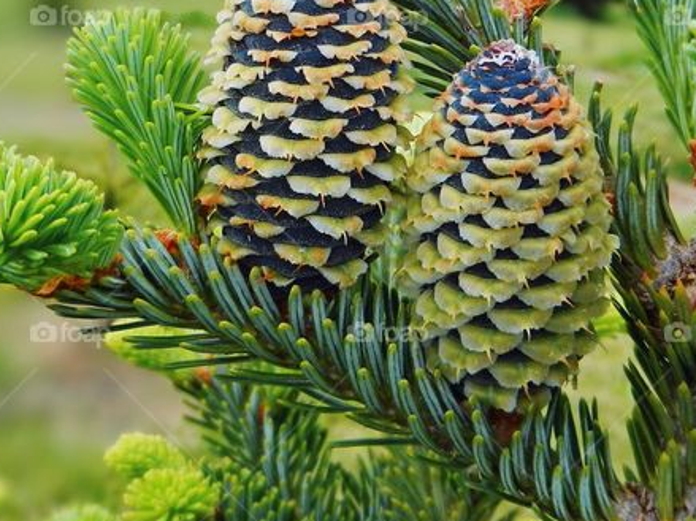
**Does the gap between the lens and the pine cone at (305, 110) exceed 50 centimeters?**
no

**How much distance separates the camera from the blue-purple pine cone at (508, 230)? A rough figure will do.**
23 centimeters

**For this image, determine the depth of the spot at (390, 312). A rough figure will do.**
24 centimeters

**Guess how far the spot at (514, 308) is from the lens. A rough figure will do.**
23 centimeters

